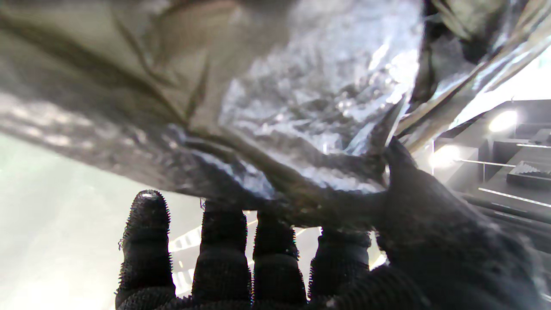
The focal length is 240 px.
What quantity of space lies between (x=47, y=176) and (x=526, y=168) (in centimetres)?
471.5

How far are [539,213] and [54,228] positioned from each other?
3.874 meters

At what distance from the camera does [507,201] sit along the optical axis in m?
2.841

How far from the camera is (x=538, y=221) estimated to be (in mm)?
2362

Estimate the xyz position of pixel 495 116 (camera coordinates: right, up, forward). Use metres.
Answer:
(4.504, 0.823, 4.640)

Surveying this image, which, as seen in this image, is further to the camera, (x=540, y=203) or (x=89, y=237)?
(x=540, y=203)

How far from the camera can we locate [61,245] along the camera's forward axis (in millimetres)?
355

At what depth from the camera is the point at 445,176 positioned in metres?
3.896

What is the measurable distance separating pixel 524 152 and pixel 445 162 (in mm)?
1008

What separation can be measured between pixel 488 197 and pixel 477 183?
495 millimetres

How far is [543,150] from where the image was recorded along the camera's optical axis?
10.912ft

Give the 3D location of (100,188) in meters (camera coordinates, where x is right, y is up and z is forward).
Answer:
(-0.276, -0.050, 0.382)

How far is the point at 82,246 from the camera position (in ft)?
1.221

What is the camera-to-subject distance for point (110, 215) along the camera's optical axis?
0.394 meters

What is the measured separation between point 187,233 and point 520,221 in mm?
3482

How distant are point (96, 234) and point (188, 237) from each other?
0.154 meters

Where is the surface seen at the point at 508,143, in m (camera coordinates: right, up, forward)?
(4.042, 0.245, 3.930)

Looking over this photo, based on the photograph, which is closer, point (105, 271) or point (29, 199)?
point (29, 199)

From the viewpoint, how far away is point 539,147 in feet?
11.222

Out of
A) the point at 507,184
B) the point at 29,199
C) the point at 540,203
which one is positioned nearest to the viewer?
the point at 29,199

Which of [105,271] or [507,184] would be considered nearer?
[105,271]

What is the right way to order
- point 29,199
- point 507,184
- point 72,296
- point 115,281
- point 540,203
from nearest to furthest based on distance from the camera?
point 29,199
point 72,296
point 115,281
point 540,203
point 507,184

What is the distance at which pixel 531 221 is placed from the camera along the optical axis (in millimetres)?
2387
